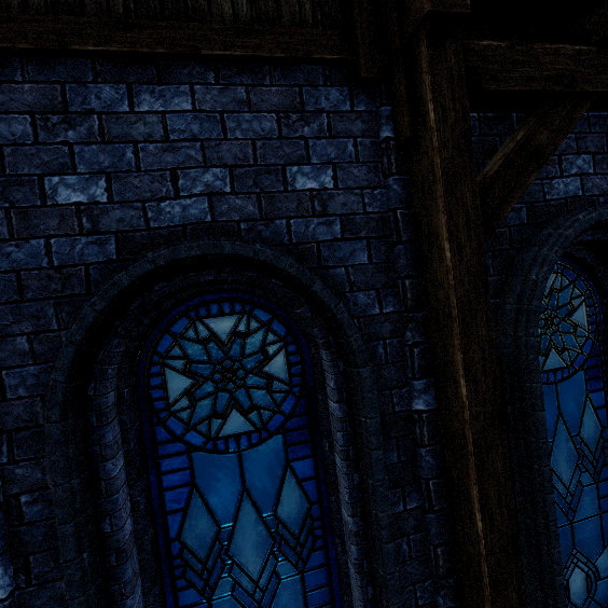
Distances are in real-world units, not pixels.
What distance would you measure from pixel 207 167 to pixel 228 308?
39.2 inches

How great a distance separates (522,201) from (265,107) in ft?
6.87

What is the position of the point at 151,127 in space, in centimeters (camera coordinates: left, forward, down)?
(94, 216, -109)

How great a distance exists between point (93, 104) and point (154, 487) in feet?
8.43

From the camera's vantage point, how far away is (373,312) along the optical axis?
2451 millimetres

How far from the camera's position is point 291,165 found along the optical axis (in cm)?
234

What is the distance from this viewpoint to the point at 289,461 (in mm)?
2711

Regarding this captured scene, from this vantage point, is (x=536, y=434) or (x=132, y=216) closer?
(x=132, y=216)

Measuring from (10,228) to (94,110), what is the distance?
845 millimetres

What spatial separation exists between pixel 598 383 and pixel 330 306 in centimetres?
313

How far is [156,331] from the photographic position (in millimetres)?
2526

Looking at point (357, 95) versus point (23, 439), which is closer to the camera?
point (23, 439)

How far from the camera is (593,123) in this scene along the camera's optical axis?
288 centimetres

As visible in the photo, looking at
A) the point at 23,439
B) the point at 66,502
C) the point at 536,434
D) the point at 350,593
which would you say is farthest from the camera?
the point at 350,593

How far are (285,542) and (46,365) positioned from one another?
7.00 ft

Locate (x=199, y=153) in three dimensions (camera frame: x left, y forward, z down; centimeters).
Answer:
(66, 222, -96)

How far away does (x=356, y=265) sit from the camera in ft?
7.97

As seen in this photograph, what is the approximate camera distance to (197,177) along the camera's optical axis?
2216 mm

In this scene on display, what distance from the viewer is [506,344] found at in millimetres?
2564

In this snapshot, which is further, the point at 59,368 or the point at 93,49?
the point at 93,49

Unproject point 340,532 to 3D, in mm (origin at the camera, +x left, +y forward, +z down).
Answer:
(-285, 2674, 1781)

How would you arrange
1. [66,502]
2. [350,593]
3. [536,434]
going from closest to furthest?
[66,502] → [536,434] → [350,593]

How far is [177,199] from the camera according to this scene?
2190 millimetres
